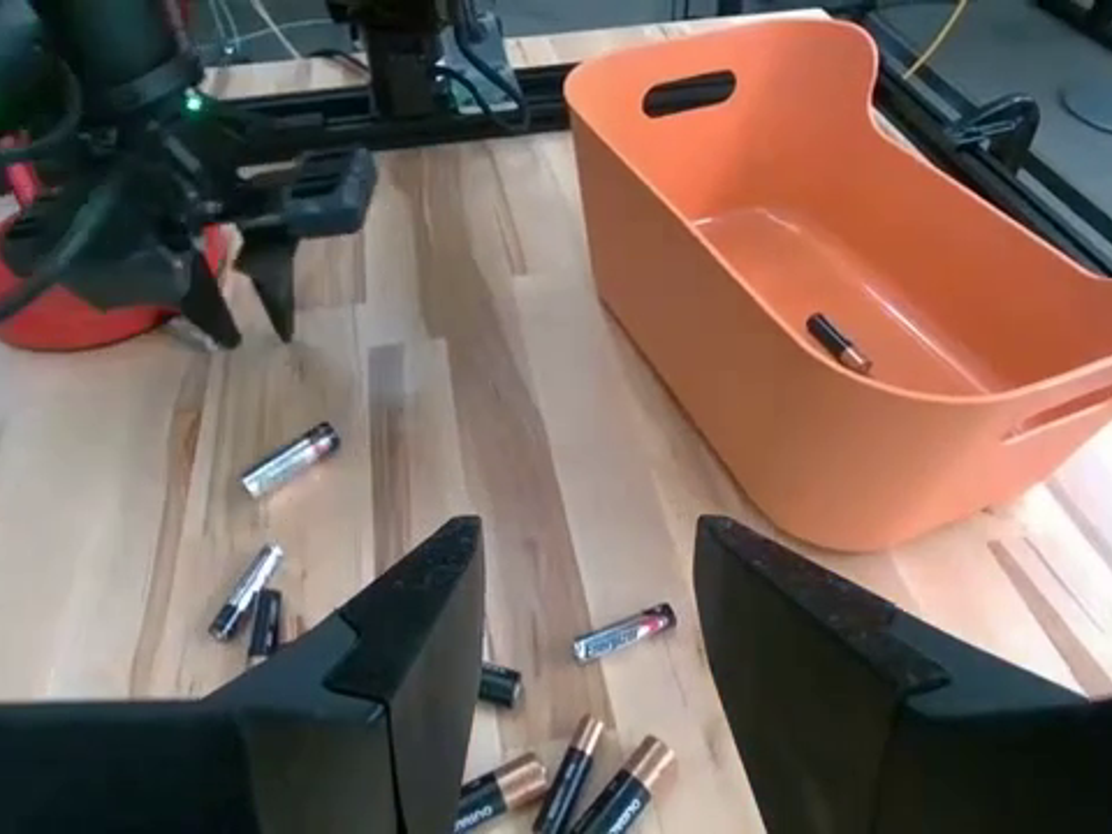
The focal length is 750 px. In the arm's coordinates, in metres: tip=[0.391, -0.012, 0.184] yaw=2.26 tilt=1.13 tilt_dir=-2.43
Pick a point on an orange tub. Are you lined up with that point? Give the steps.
Orange tub: at (886, 302)
Where the gripper would land if lowered vertically: below the picture
Offset right in the picture ≈ 0.180 m
Offset up in the picture ≈ 0.274 m
Picture right, in the arm's axes = (cos(yaw), sin(yaw)) = (cos(2.26), sin(2.26)) = (-0.636, 0.772)
Picture up, in the arm's axes = (-sin(yaw), cos(yaw)) = (-0.772, -0.636)
Move = offset right * picture right + offset up * picture up = 0.180 * (-0.636, 0.772) + 0.274 * (-0.772, -0.636) = (-0.326, -0.035) m
Goal = tip + move = (0.391, -0.012) + (-0.326, -0.035) = (0.065, -0.047) m
Length of the move = sqrt((-0.326)^2 + (-0.035)^2) = 0.328 m
Lined up (within 0.02 m)? 0.328 >= 0.02, so no
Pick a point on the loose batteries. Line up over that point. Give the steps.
Loose batteries: at (288, 459)
Where the gripper would land if lowered vertically: below the picture
Offset right in the picture ≈ -0.134 m
Offset up in the picture ≈ 0.172 m
Picture right, in the arm's axes = (cos(yaw), sin(yaw)) = (cos(2.26), sin(2.26)) = (-0.636, 0.772)
Picture up, in the arm's axes = (-sin(yaw), cos(yaw)) = (-0.772, -0.636)
Move = offset right * picture right + offset up * picture up = -0.134 * (-0.636, 0.772) + 0.172 * (-0.772, -0.636) = (-0.048, -0.213) m
Goal = tip + move = (0.391, -0.012) + (-0.048, -0.213) = (0.343, -0.225) m
Length of the move = sqrt((-0.048)^2 + (-0.213)^2) = 0.218 m
Already lined up (within 0.02 m)? 0.218 >= 0.02, so no
